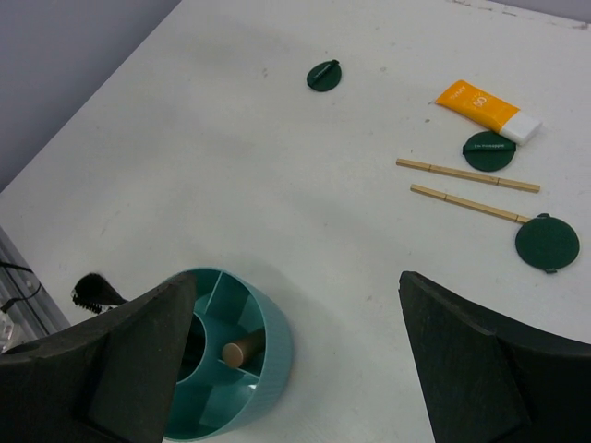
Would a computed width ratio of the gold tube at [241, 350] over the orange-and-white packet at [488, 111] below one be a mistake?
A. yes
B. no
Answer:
B
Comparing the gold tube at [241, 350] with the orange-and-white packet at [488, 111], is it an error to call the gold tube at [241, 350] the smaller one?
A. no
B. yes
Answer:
A
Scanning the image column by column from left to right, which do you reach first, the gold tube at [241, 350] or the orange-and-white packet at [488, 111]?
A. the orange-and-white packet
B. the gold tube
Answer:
B
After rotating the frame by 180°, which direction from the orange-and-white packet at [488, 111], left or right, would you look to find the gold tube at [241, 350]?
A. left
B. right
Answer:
B
